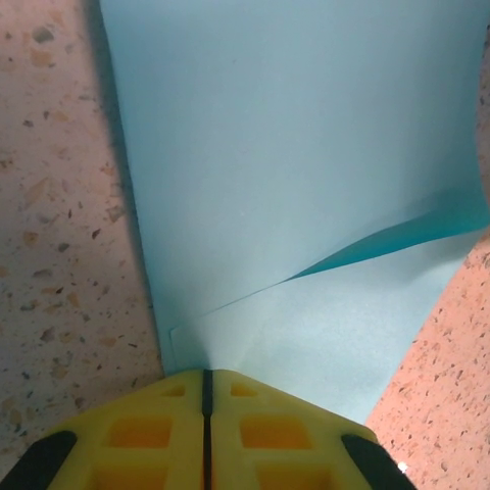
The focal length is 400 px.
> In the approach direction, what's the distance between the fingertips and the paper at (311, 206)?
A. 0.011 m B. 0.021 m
B
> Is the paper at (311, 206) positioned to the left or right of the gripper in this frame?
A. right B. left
A
